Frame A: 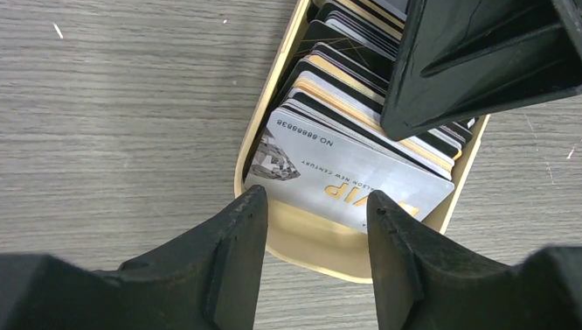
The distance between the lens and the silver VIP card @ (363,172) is 17 cm.
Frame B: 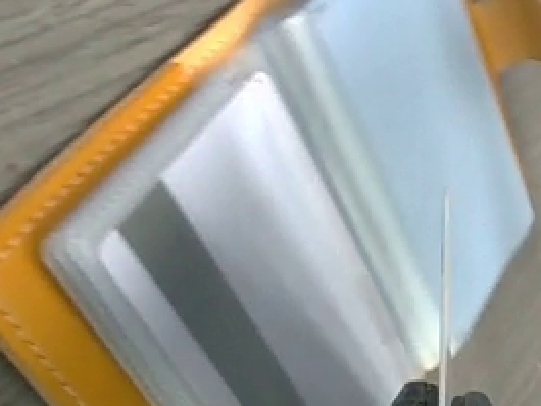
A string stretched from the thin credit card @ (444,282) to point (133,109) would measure 9 cm.
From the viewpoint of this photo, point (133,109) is 16 cm away.
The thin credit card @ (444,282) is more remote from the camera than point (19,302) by 8 cm.
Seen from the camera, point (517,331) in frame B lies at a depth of 27 cm.
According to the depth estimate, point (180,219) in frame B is 15 cm from the camera.
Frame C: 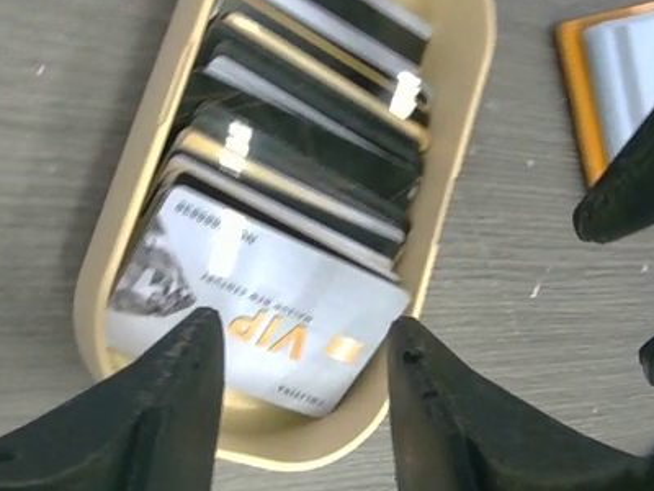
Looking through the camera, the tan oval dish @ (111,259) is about 18 cm away.
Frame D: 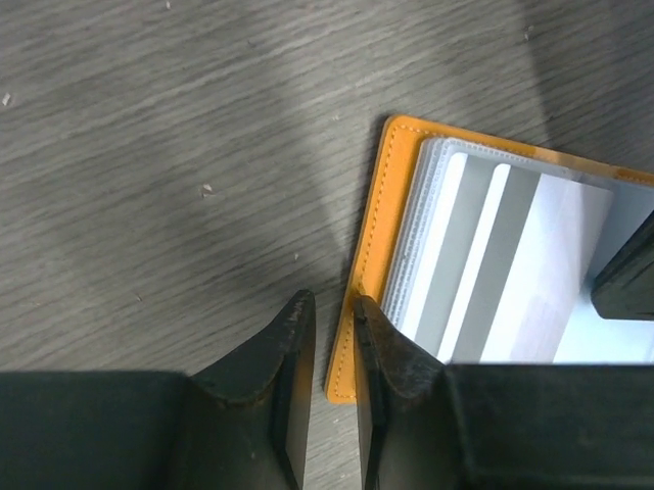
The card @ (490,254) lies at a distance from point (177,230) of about 10 cm.
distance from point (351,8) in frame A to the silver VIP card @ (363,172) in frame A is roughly 7 cm
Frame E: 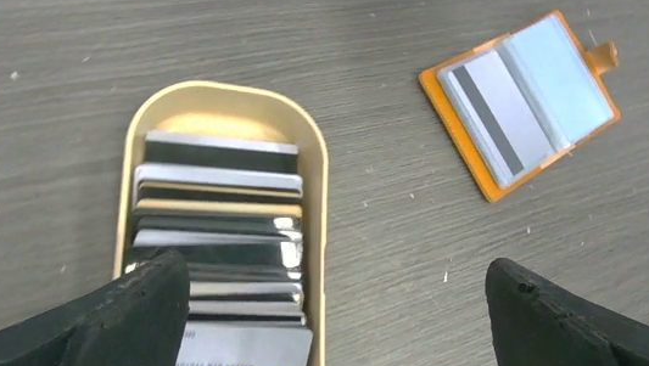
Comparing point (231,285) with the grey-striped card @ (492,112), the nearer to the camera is point (231,285).
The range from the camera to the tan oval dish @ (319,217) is 28 cm.
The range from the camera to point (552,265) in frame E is 37 cm.
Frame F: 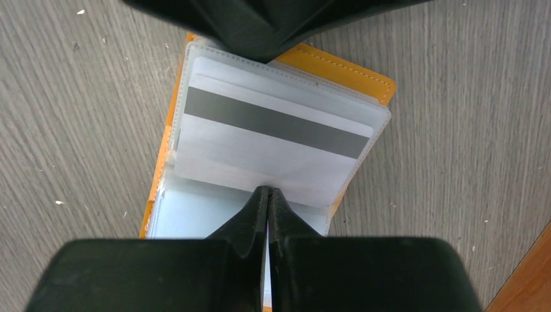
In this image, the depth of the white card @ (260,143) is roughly 14 cm.
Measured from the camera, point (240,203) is 15 cm away.
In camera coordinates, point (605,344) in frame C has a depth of 35 cm.
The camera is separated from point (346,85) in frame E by 35 cm.
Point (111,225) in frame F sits 15 cm from the camera.
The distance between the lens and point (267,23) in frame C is 23 cm.
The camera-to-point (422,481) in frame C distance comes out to 9 cm.
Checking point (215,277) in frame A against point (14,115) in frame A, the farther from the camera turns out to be point (14,115) in frame A.
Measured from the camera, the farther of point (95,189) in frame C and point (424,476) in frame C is point (95,189) in frame C.
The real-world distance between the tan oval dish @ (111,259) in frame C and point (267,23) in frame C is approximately 9 cm.
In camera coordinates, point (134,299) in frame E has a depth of 11 cm.
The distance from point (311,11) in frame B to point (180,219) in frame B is 5 cm.
